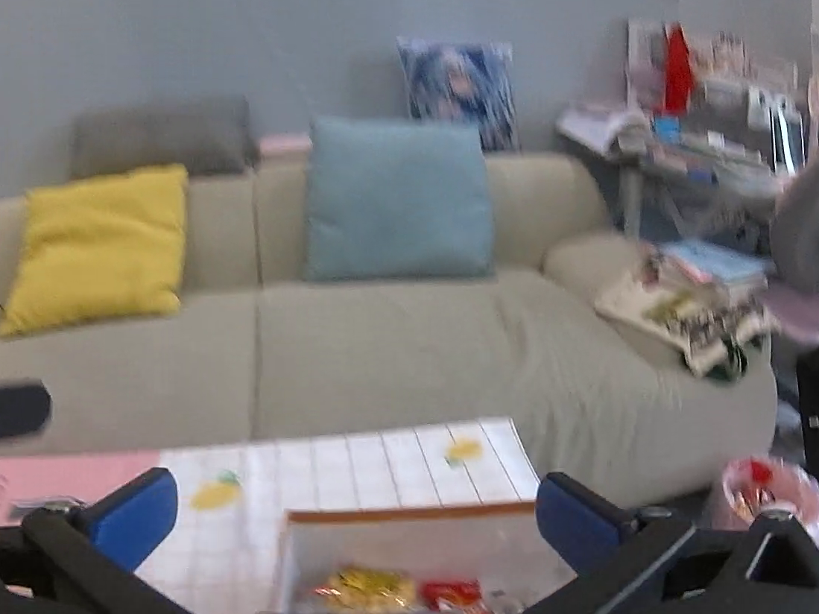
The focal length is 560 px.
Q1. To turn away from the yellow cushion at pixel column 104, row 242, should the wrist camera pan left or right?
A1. right

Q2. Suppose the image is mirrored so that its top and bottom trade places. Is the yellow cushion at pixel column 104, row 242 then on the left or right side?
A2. left

